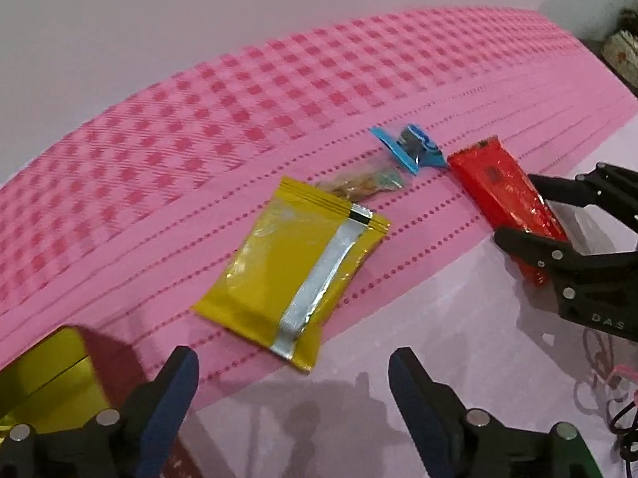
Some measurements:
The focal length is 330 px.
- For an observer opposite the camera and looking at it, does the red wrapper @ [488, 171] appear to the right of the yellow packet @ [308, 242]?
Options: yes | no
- no
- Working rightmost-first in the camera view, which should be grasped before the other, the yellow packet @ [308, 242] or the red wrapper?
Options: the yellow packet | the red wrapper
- the red wrapper
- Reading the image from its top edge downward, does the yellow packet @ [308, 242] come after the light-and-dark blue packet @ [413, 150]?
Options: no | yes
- yes
